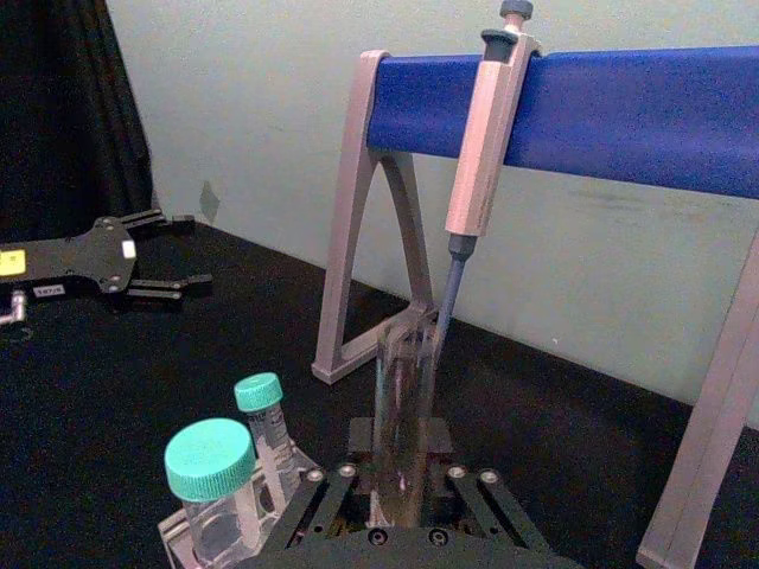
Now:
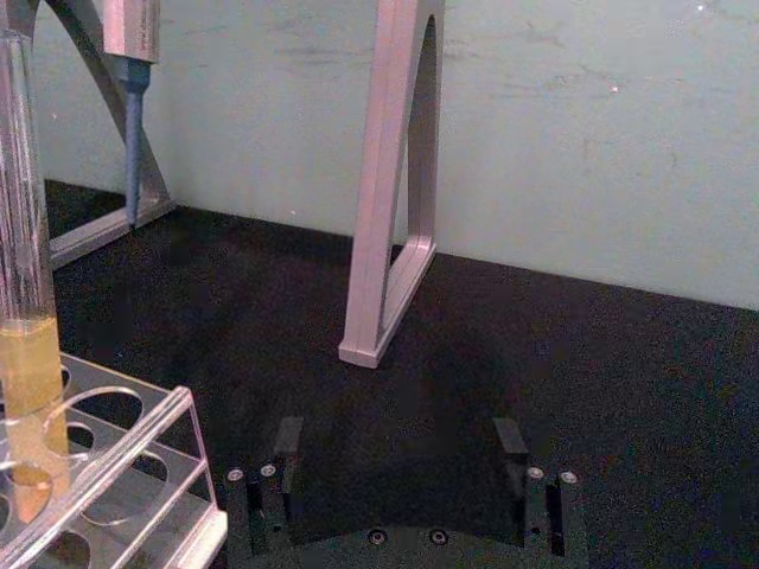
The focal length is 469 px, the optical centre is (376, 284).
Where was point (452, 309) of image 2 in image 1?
out of view
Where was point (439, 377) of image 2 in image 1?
out of view
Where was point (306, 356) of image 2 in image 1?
[595, 545]
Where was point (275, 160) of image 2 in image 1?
[546, 290]
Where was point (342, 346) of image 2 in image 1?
[642, 550]
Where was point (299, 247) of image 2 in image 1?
[565, 385]
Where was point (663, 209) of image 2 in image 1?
out of view
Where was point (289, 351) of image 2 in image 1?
[576, 533]
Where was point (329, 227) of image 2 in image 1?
[594, 362]
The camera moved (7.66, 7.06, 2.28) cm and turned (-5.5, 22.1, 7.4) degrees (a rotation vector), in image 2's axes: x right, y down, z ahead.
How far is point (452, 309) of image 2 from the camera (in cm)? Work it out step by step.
In image 1: out of view, so can't triangulate
Estimated depth ≈ 35.2 cm
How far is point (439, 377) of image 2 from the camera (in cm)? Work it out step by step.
In image 1: out of view, so can't triangulate
Estimated depth ≈ 28.9 cm
